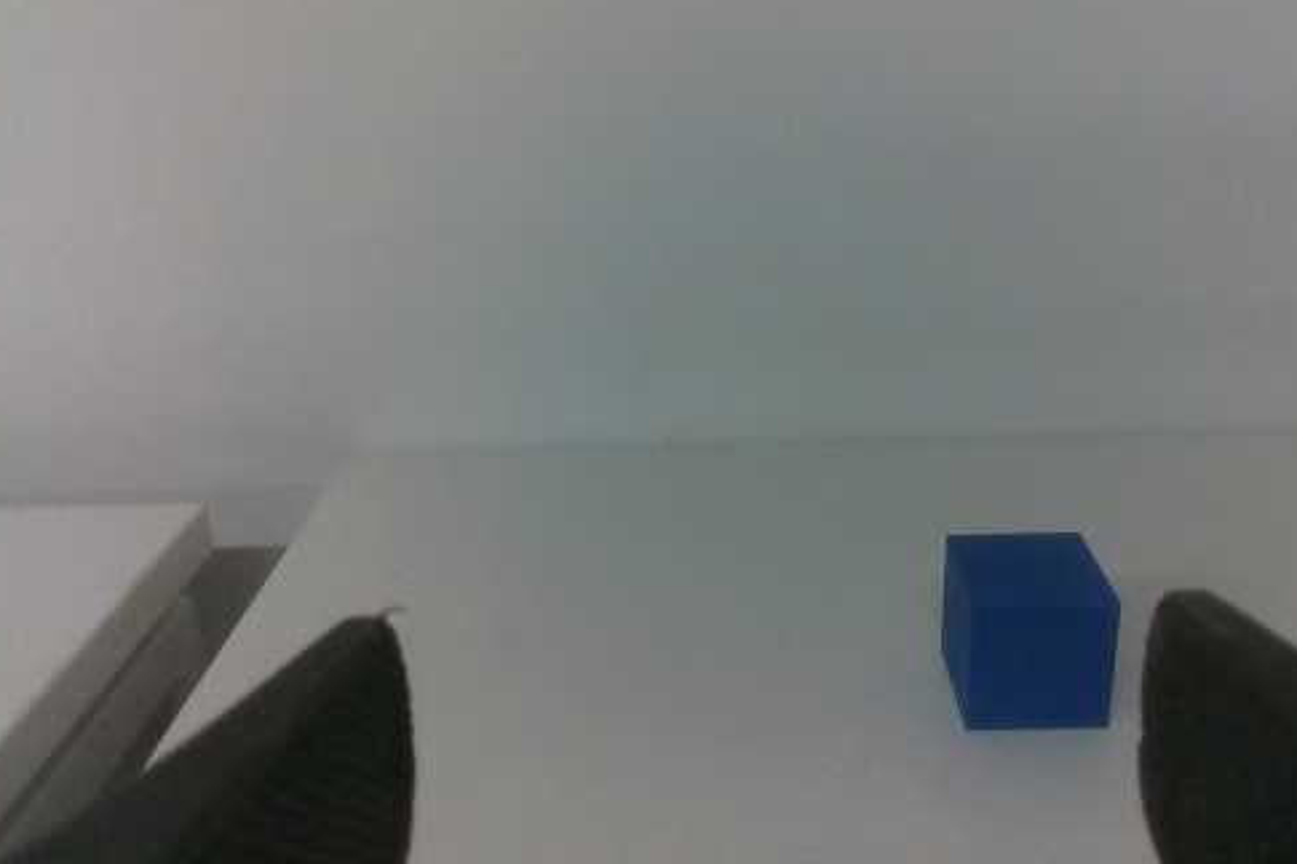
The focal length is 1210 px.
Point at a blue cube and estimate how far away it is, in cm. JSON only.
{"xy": [1030, 597], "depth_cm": 41.4}
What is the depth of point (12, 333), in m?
0.636
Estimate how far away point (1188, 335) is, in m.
0.636
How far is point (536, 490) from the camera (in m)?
0.611
